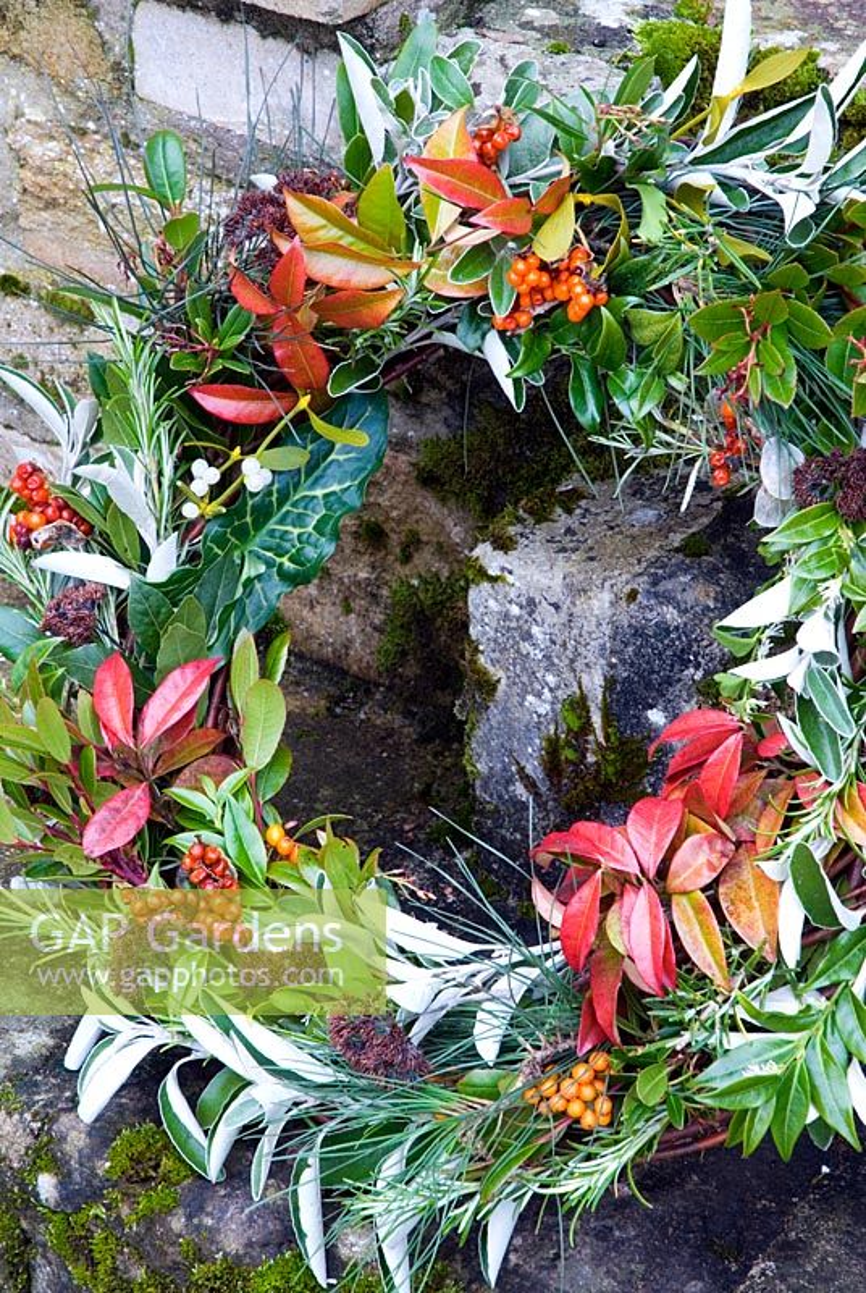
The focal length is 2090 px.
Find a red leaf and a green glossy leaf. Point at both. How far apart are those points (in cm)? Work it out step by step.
Red leaf: pixel (647, 938), depth ~ 96.1 cm
Green glossy leaf: pixel (299, 513), depth ~ 111.0 cm
Gap across the image ~ 26.6 cm
Depth gap = 111.0 - 96.1 = 14.9 cm
Distance = sqrt(gap across the image**2 + depth gap**2) = sqrt(26.6**2 + 14.9**2) = 30.5 cm
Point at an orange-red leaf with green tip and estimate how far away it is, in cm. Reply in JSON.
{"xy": [354, 269], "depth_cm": 102.6}
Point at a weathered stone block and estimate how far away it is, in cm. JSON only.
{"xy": [598, 631], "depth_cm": 113.1}
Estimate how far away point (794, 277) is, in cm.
98.0
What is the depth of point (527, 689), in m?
1.173
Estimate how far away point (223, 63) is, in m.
1.268
